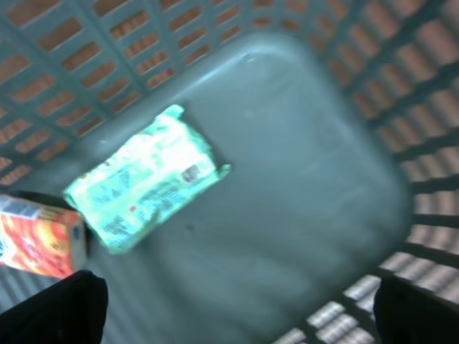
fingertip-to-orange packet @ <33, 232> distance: 22 cm
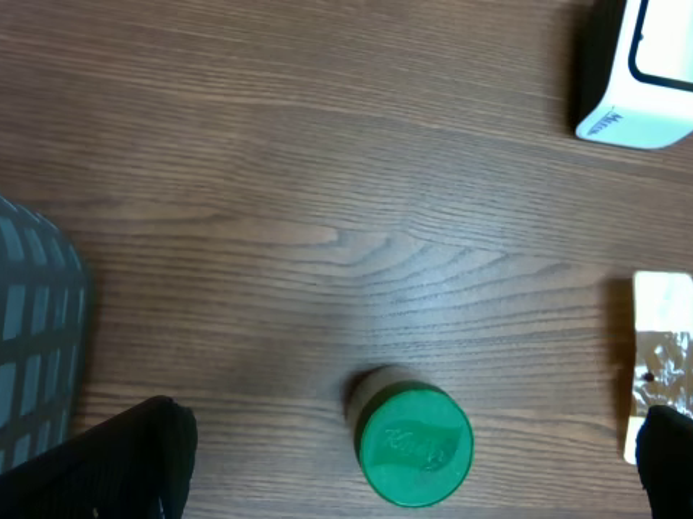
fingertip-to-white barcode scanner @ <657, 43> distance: 34 cm
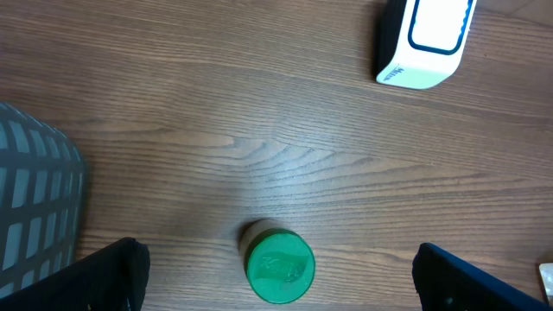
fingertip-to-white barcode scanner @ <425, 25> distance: 34 cm
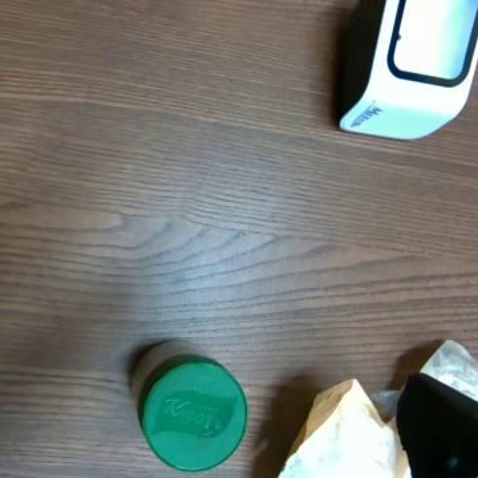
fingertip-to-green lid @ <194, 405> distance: 18 cm
